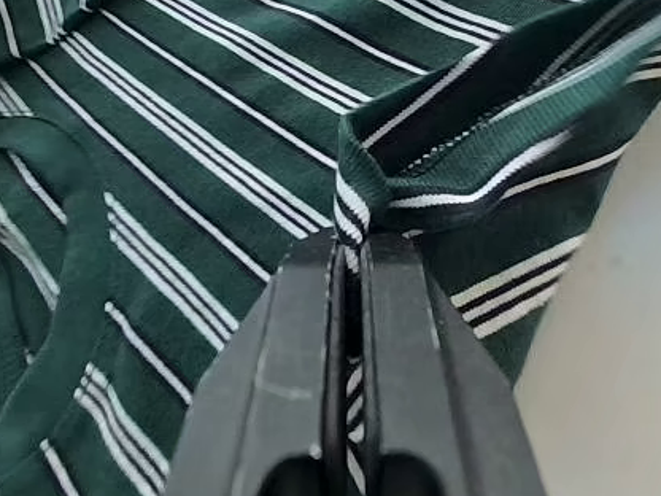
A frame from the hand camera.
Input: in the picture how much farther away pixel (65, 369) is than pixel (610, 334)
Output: 1.9 inches
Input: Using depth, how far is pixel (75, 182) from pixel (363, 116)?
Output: 5.1 inches
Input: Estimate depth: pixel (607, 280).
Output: 4.5 inches
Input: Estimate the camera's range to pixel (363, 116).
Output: 4.6 inches
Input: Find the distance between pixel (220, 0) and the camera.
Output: 7.7 inches
